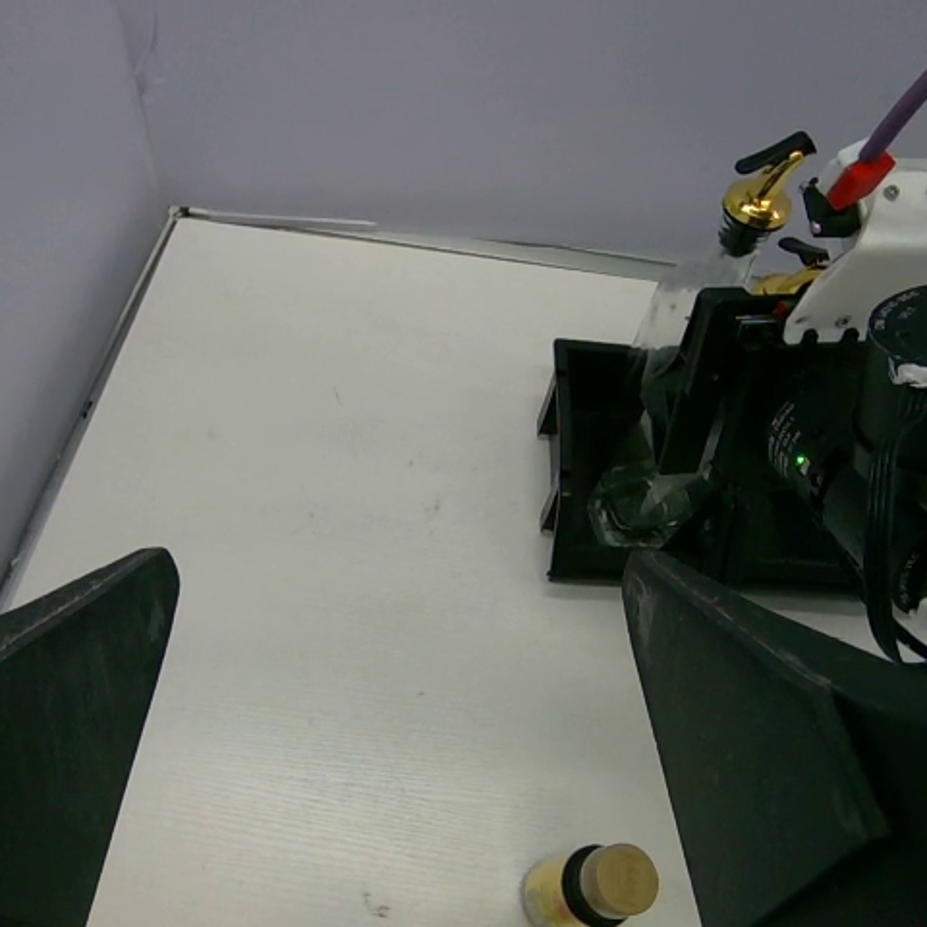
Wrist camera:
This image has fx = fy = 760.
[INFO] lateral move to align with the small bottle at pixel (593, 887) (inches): 3.0 right
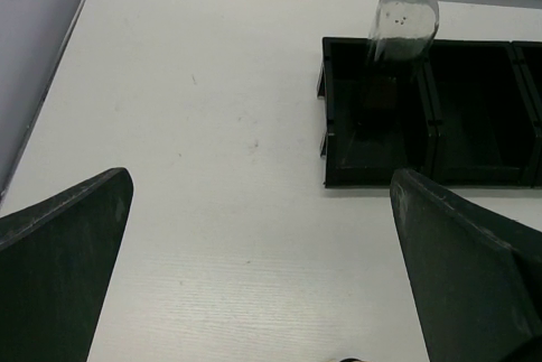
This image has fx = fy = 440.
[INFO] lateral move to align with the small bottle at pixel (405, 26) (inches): 4.9 right
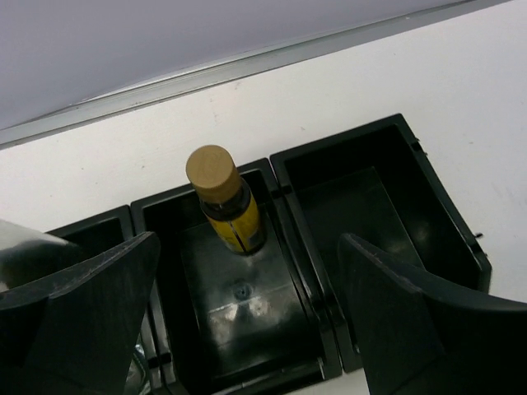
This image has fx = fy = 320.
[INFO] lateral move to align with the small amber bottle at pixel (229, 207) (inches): 0.6 left
